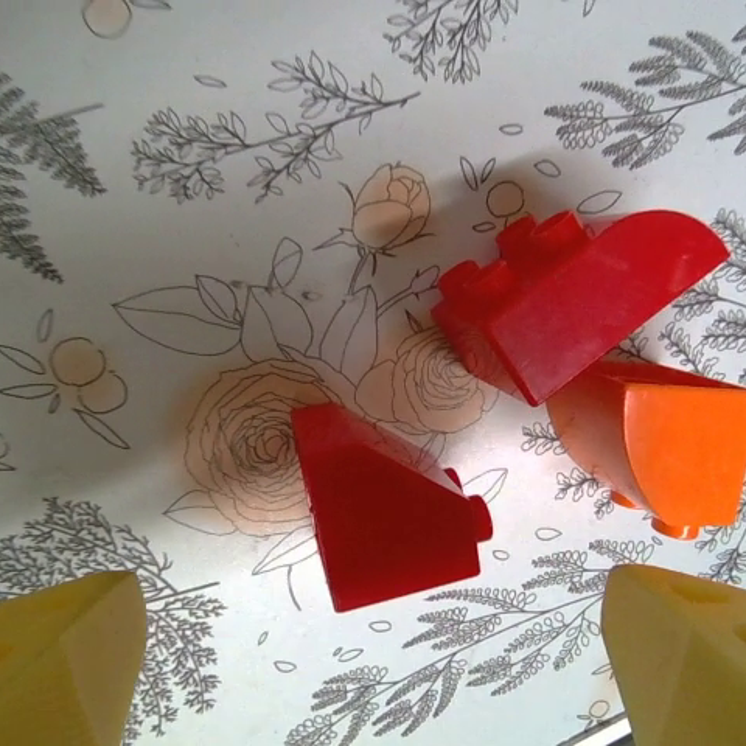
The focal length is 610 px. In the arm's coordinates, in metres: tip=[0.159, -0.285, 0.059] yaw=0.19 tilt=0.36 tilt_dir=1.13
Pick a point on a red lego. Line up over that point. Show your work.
Red lego: pixel (400, 529)
Where the gripper would land: (356, 556)
Gap right in the image ~ 0.008 m
Gap up in the image ~ 0.005 m
Image right, in the arm's axes = (cos(yaw), sin(yaw)) = (cos(0.19), sin(0.19)) = (0.982, 0.189)
Image up, in the arm's axes = (-sin(yaw), cos(yaw)) = (-0.189, 0.982)
Move = gap right * image right + gap up * image up = 0.008 * (0.982, 0.189) + 0.005 * (-0.189, 0.982) = (0.007, 0.006) m
Goal = tip + move = (0.159, -0.285) + (0.007, 0.006) = (0.166, -0.279) m
Distance to move = sqrt(0.007**2 + 0.006**2) = 0.009 m
Lined up to begin with (within 0.02 m)? 0.009 < 0.02, so yes
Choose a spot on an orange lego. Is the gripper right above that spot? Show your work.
Orange lego: pixel (665, 434)
Where the gripper would land: (356, 556)
Gap right in the image ~ 0.061 m
Gap up in the image ~ 0.018 m
Image right, in the arm's axes = (cos(yaw), sin(yaw)) = (cos(0.19), sin(0.19)) = (0.982, 0.189)
Image up, in the arm's axes = (-sin(yaw), cos(yaw)) = (-0.189, 0.982)
Move = gap right * image right + gap up * image up = 0.061 * (0.982, 0.189) + 0.018 * (-0.189, 0.982) = (0.056, 0.029) m
Goal = tip + move = (0.159, -0.285) + (0.056, 0.029) = (0.215, -0.256) m
Distance to move = sqrt(0.056**2 + 0.029**2) = 0.063 m
Lined up (within 0.02 m)? 0.063 >= 0.02, so no
